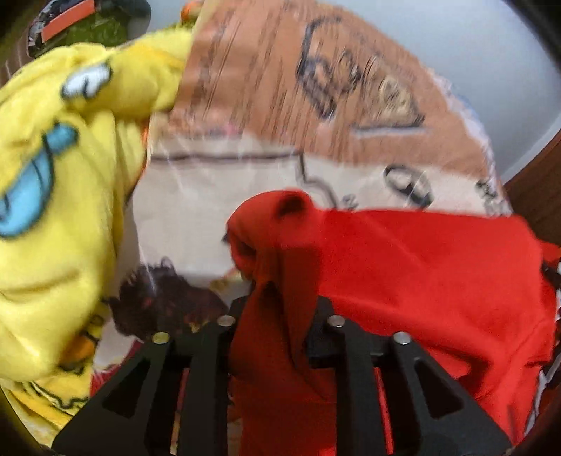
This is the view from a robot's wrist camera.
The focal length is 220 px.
Let me check the distance from the point at column 194, row 55 to the point at column 386, row 158. Answer in cm. Reply in plain English.

Just about 21.9 cm.

Of the two, the point at column 307, row 327 and the point at column 169, row 151, which one is farther back? Reply in plain English.

Probably the point at column 169, row 151.

Looking at this photo, what's the depth of the point at column 196, row 169? Answer in cm. Reply in plain English.

Depth: 16.2 cm.

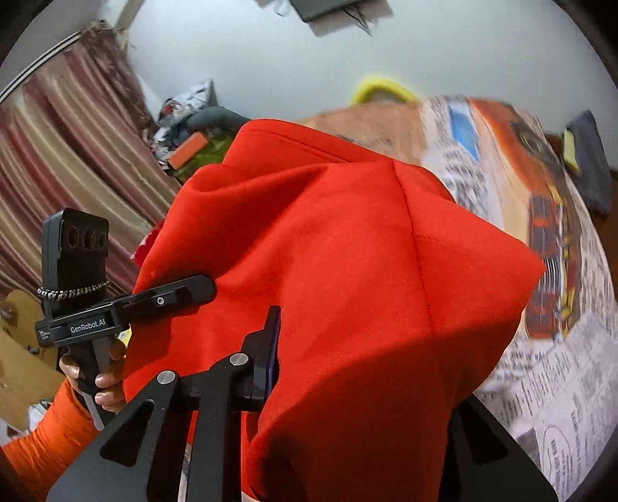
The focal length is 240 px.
Let me check the distance from the point at column 101, row 250 to the point at column 319, row 313. Answer in cm. Reply in plain English.

Just about 23.3 cm.

Of the two, the point at column 319, row 313 and the point at column 101, row 250, which one is farther back? Reply in plain English.

Probably the point at column 101, row 250.

Looking at this photo, what's the depth of the point at column 148, row 297? Answer in cm. Reply in plain English.

Depth: 12.7 cm.

